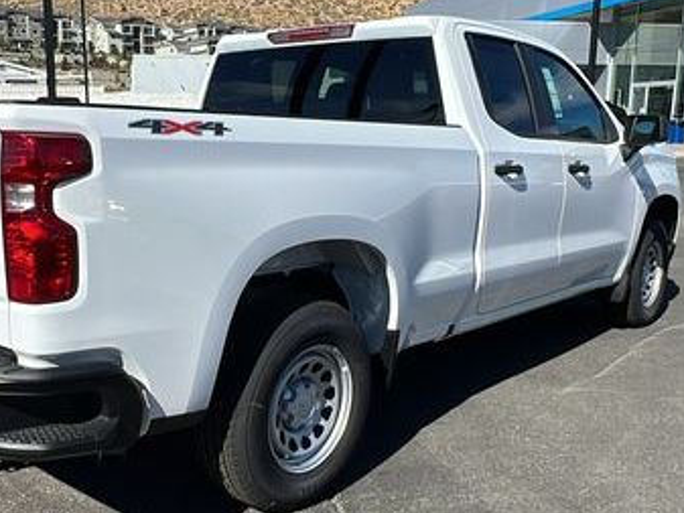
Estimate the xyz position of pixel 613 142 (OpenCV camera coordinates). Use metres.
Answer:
(1.73, -0.73, 5.53)

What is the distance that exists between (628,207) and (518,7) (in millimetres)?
41886

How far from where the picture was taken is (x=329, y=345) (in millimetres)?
3311

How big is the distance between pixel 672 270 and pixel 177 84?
25.1 m

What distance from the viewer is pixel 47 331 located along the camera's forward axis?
230 cm

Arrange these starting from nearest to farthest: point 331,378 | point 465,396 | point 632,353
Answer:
1. point 331,378
2. point 465,396
3. point 632,353

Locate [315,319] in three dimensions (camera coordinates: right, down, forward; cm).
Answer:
(-11, 24, 318)

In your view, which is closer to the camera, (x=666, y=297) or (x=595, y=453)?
(x=595, y=453)

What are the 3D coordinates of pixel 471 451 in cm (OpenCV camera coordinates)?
(61, 93, 394)

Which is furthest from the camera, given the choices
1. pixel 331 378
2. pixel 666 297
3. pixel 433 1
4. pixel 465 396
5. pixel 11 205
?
pixel 433 1

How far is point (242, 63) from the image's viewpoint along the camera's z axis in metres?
4.79

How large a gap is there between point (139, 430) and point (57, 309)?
19.3 inches

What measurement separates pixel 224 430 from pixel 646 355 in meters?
3.62

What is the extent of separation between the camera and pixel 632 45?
3517cm

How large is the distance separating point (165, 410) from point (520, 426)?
226 cm

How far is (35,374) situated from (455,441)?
2352 millimetres

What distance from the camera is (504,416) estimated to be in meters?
4.41

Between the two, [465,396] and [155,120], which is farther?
[465,396]

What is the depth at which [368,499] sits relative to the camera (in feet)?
11.2

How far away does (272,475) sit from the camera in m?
3.13

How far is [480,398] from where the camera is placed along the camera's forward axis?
4.68 metres

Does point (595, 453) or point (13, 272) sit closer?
point (13, 272)

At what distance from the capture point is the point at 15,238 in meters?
2.29
